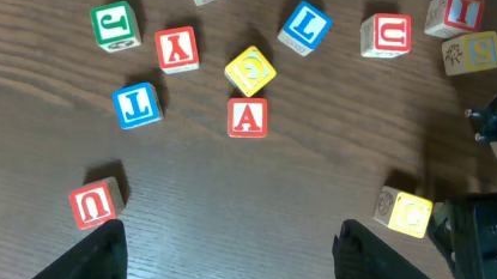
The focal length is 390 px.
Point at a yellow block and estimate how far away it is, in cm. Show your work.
Position in the image: (250, 72)
Edge pixels: (234, 84), (265, 58)
Apparent size = √((265 − 234)² + (84 − 58)²) = 40 px
Physical size ≈ 3.2 cm
Depth = focal length × physical size ÷ apparent size = 390 × 3.2 ÷ 40 = 31.2 cm
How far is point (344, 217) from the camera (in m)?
0.33
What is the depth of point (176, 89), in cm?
33.3
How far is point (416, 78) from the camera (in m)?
0.34
